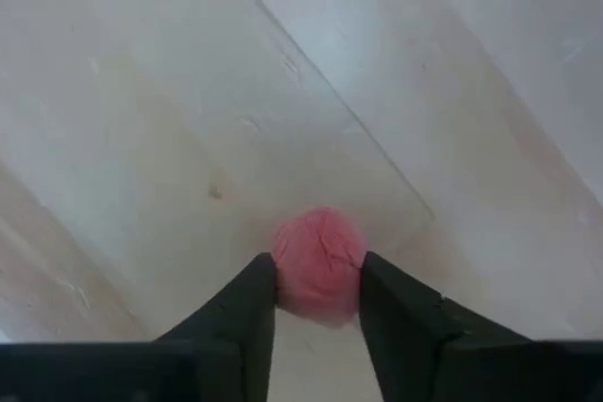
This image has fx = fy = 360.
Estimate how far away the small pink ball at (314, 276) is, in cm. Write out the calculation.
Real span ≈ 3.2 cm
Edges: (309, 319), (323, 207)
Span in the image = √((323 − 309)² + (319 − 207)²) = 113 px
Depth = focal length × real span ÷ span in the image = 360 × 3.2 ÷ 113 = 10.2 cm
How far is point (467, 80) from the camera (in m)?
0.113
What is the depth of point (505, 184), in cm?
11.6
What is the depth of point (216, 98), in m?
0.114
